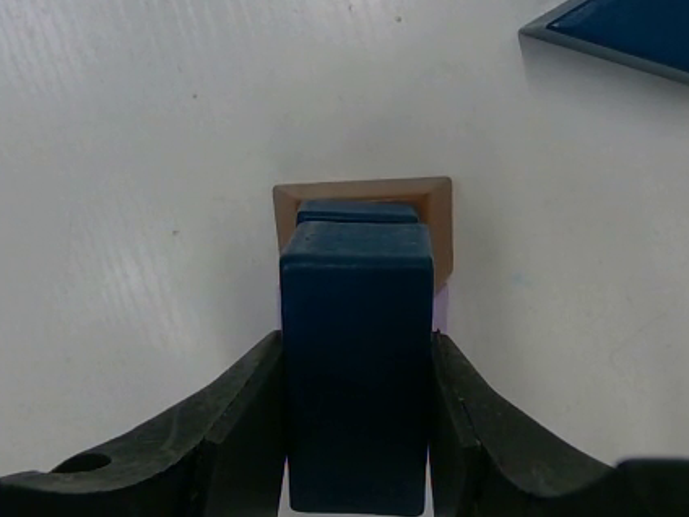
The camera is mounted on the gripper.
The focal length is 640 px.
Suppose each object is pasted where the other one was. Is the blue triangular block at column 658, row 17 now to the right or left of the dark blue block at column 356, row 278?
left

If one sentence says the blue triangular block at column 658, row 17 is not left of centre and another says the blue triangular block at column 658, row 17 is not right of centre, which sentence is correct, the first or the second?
the first

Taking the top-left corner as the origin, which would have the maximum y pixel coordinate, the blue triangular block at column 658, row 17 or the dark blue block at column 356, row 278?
the dark blue block

